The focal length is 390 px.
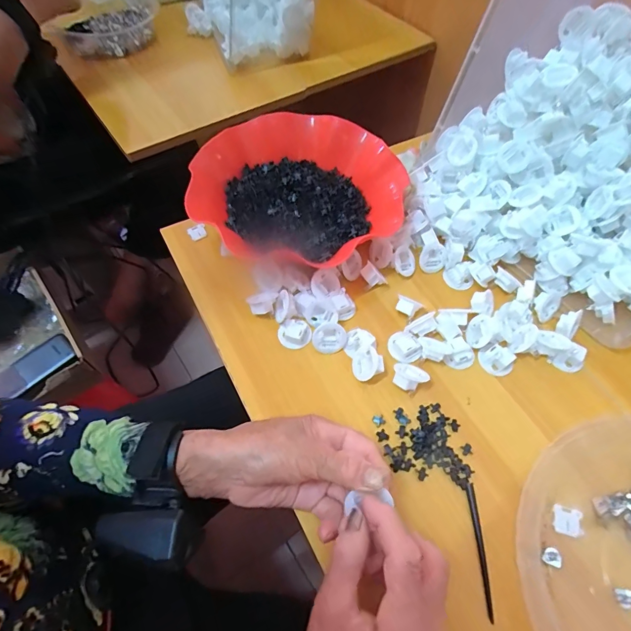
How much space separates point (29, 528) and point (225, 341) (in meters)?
0.21

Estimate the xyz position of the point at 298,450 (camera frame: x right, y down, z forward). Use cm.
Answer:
(-1.1, 9.1, 26.3)

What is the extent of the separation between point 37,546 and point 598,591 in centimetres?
41.5

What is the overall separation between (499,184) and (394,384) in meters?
0.24

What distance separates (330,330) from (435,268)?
0.465 ft

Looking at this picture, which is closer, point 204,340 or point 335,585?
point 335,585

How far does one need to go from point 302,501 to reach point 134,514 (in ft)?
0.38

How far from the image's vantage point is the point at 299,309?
390mm

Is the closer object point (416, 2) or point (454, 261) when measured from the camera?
point (454, 261)

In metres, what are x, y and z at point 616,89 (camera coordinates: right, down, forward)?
(0.271, -0.203, 0.349)

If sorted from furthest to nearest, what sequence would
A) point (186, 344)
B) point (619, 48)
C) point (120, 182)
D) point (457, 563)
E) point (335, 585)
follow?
1. point (186, 344)
2. point (120, 182)
3. point (619, 48)
4. point (457, 563)
5. point (335, 585)

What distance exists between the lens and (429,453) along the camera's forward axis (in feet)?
1.07

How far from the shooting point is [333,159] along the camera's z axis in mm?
458

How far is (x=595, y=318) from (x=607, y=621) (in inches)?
9.75

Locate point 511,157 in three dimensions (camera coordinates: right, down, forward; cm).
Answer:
(20.1, -16.2, 39.8)

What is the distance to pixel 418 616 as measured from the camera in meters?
0.21

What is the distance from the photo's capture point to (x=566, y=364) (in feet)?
1.20

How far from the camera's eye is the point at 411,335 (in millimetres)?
369

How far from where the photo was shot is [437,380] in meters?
0.36

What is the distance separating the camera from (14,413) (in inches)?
11.06

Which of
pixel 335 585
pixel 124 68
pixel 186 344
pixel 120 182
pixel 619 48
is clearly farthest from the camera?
pixel 186 344

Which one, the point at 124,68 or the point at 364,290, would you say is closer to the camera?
the point at 364,290

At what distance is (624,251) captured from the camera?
0.36m
